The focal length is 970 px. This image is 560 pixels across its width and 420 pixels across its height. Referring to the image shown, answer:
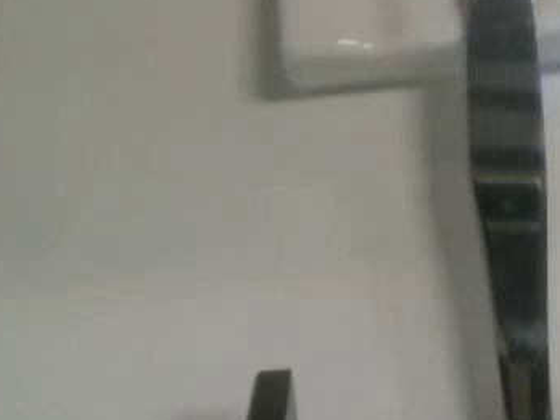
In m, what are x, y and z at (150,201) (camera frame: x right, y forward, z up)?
(-0.032, 0.243, 0.002)

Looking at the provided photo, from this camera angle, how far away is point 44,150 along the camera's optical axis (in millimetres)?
248

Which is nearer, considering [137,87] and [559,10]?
[559,10]

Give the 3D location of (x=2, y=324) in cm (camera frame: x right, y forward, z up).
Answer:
(-6.8, 24.4, -2.8)

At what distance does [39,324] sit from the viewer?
24.2cm

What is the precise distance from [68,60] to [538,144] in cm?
11.8

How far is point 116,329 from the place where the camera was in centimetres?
24.0

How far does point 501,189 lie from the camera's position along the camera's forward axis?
226mm

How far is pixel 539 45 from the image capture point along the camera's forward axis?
22.3 cm

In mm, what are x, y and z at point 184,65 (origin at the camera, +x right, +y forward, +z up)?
(-24, 246, 36)

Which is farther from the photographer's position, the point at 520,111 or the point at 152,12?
the point at 152,12

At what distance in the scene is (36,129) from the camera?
249 millimetres

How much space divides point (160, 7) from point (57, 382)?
0.10m

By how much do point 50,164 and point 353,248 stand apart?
7.9 centimetres

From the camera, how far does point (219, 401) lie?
235 millimetres

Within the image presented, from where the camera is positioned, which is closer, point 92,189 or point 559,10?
point 559,10

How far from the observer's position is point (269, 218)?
239 mm

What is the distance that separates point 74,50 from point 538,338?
0.13 m

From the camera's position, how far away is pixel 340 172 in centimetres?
23.8

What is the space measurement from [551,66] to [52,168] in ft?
0.41

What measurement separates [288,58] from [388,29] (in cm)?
2.4
